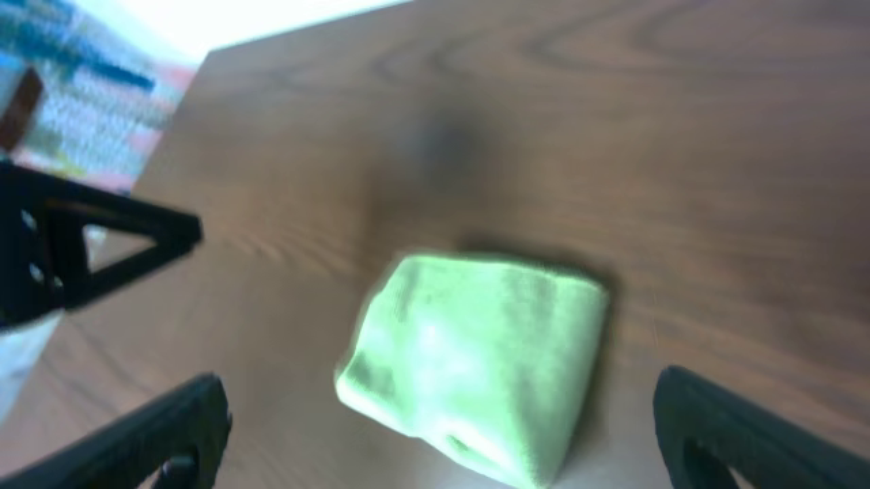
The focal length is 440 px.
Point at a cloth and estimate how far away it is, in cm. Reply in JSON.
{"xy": [466, 371], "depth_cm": 23.8}
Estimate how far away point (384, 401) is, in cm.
25.6
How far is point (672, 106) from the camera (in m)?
0.296
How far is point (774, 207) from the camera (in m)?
0.242
